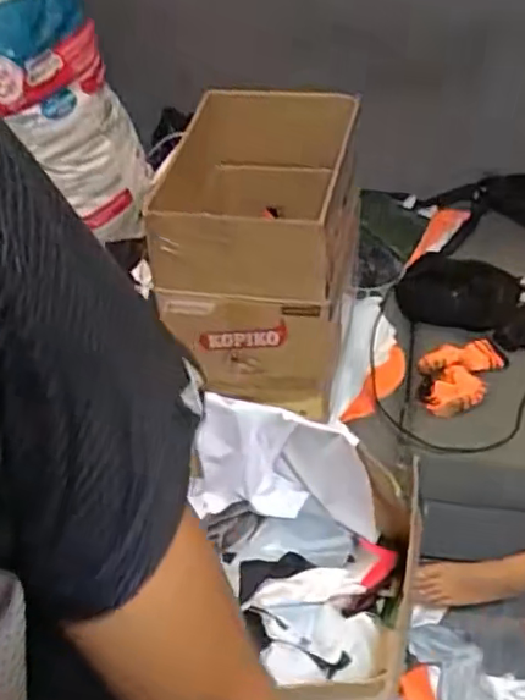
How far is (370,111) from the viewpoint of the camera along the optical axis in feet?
5.013

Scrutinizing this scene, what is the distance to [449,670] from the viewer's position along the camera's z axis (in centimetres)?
130.0

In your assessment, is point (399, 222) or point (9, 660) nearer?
point (9, 660)

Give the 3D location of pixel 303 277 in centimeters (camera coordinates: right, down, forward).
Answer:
(5.9, -9.4, 103.5)

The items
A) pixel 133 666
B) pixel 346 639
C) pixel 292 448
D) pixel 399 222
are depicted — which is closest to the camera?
pixel 133 666

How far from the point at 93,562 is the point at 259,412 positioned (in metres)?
0.969

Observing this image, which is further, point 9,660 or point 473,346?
point 473,346

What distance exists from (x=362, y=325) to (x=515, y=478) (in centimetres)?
43.0

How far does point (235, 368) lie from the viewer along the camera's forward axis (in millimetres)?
1176

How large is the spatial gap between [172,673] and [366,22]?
3.606 ft

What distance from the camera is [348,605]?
1.144 metres

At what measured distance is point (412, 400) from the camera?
4.343 feet

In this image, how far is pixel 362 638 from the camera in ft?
3.599

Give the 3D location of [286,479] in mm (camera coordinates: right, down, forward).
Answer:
(43, 231, 1264)

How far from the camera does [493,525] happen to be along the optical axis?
4.182ft

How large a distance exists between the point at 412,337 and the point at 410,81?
1.545 ft

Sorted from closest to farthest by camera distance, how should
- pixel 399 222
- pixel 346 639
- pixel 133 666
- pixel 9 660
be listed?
pixel 9 660, pixel 133 666, pixel 346 639, pixel 399 222

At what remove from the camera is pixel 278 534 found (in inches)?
49.66

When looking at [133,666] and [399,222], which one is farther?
[399,222]

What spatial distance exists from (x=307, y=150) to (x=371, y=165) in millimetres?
318

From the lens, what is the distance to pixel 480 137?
4.761ft

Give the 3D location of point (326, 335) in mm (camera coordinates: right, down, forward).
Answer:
(96, -17, 1088)

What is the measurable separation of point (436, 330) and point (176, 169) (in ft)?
2.136
